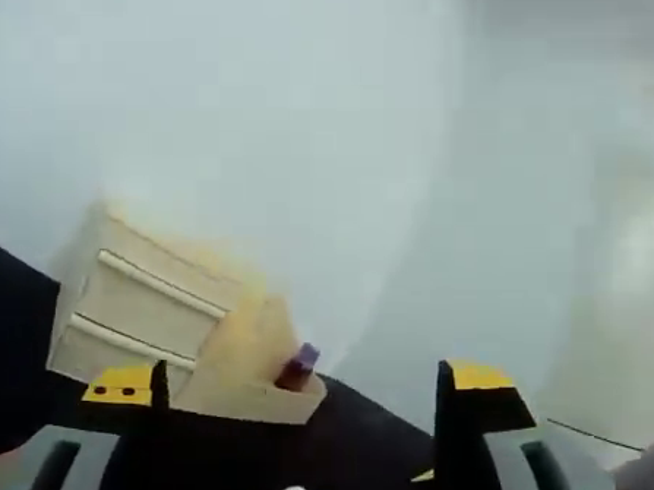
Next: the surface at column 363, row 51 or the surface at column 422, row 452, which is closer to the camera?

the surface at column 422, row 452

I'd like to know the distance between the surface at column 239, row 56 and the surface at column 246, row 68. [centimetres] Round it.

2cm

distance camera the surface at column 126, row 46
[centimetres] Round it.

29cm

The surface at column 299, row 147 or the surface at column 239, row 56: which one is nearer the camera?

the surface at column 239, row 56

